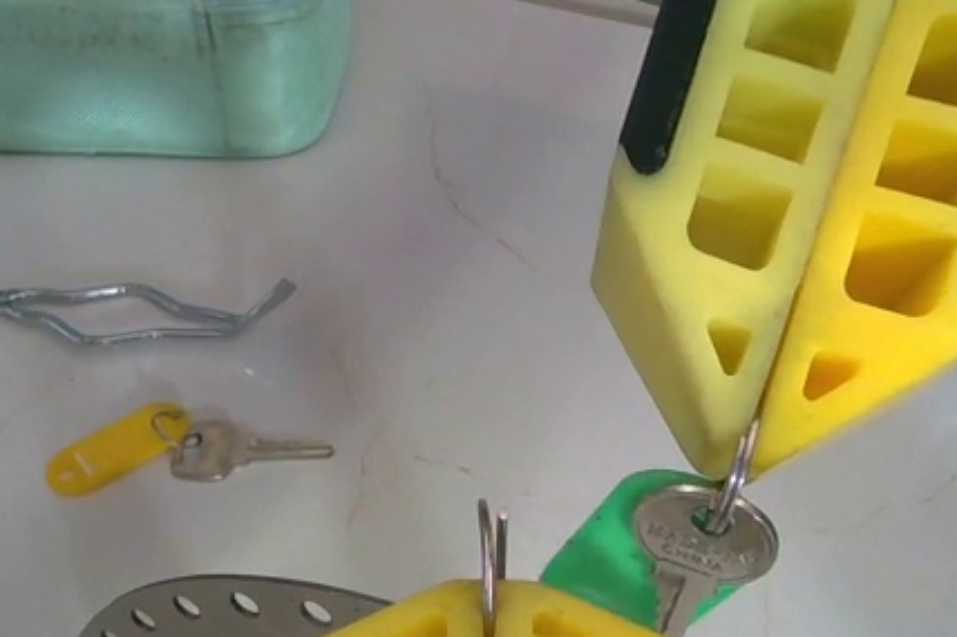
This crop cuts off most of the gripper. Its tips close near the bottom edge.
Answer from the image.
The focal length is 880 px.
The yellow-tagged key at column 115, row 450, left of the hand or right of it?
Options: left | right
left

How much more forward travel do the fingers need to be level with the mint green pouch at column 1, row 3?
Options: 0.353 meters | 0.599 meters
0.353 meters

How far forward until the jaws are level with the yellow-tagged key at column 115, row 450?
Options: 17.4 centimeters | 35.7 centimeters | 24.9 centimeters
17.4 centimeters

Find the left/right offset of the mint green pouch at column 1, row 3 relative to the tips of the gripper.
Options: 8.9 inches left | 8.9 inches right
8.9 inches left

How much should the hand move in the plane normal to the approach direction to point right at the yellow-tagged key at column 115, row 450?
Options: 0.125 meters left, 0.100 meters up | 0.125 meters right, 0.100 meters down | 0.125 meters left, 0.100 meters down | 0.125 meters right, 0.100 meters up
0.125 meters left, 0.100 meters down

